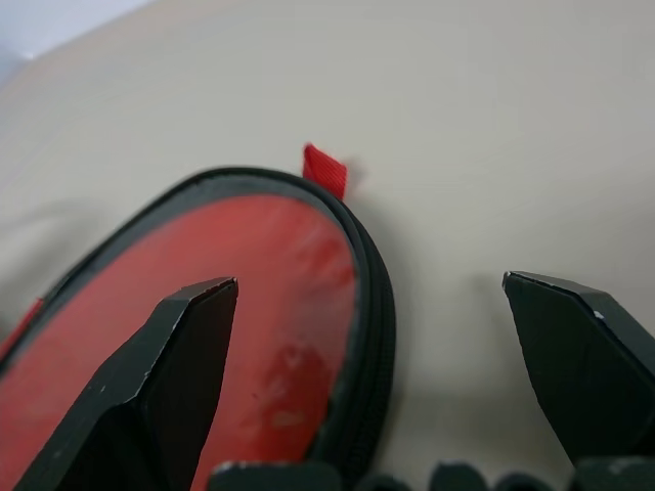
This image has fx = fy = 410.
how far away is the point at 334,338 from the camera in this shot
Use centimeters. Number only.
11.2
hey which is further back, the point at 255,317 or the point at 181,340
point at 255,317
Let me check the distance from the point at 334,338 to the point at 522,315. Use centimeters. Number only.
4.8
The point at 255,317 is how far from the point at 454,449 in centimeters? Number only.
7.0
